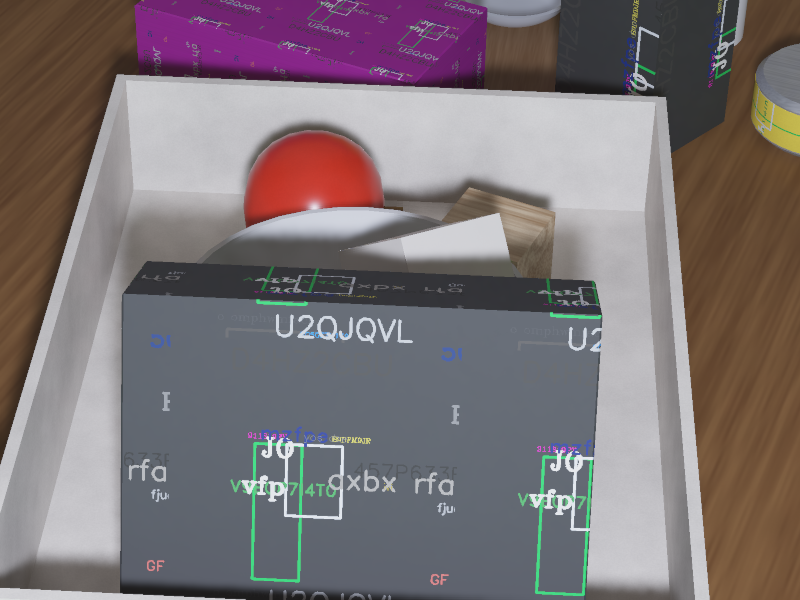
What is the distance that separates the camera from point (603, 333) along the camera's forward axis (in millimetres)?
1123

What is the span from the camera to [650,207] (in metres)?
1.17

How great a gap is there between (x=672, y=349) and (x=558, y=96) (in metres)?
0.21

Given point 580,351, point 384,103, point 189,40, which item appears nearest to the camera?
point 580,351

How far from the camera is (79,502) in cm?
101.4

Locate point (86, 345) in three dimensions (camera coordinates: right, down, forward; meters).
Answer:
(-0.159, 0.023, 1.091)

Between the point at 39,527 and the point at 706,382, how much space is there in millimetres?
344

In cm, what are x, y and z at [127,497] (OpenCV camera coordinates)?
(-11.3, 8.2, 89.7)

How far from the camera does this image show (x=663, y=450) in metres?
1.03

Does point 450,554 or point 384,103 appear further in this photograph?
point 384,103

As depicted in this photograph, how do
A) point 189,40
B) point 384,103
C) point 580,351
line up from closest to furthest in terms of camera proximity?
point 580,351 → point 384,103 → point 189,40

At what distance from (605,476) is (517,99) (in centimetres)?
23.9

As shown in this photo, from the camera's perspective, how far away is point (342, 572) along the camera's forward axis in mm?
900

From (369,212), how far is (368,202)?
0.03 metres

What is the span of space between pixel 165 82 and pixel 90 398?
0.20 meters

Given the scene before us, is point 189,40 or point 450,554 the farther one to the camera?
point 189,40

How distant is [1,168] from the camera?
1.24 m

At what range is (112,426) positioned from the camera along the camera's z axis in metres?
1.06

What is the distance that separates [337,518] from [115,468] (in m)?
0.18

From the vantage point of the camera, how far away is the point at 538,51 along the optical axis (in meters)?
1.35

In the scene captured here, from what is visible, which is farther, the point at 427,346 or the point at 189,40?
the point at 189,40

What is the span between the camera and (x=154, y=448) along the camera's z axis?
35.09 inches

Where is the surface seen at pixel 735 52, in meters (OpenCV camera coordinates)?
(0.211, -0.156, 1.357)
